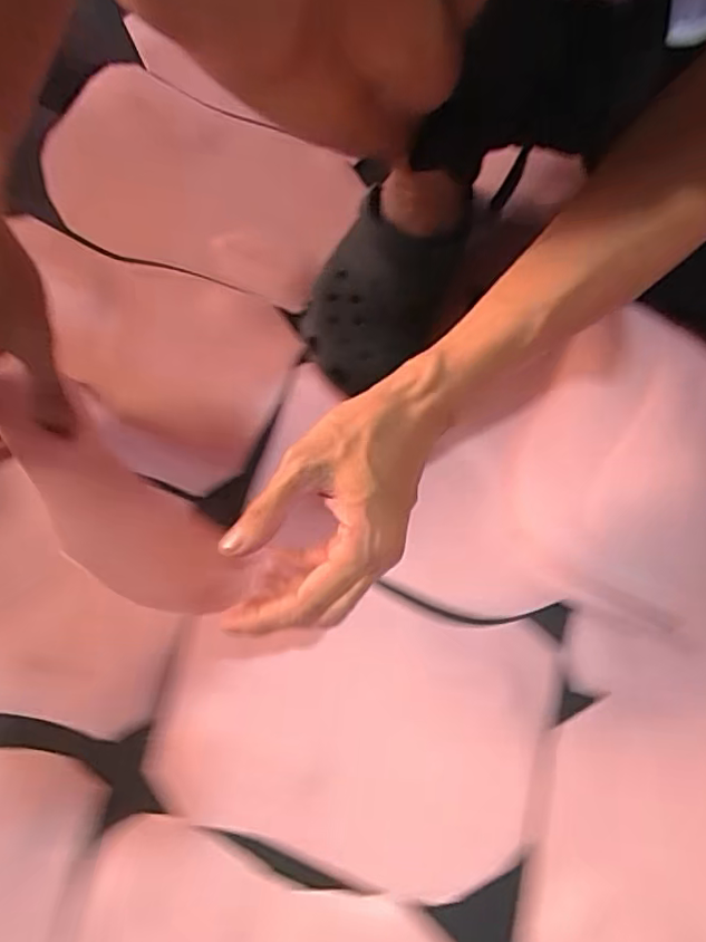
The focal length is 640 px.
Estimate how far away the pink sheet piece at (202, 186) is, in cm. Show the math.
Endpoints: (55, 127), (331, 250)
Physical size ≈ 26.6 cm
Apparent size = sqrt((331 - 55)^2 + (250 - 127)^2) = 302 px
Distance from the camera = focal length * physical size / apparent size = 640 * 26.6 / 302 = 56.4 cm
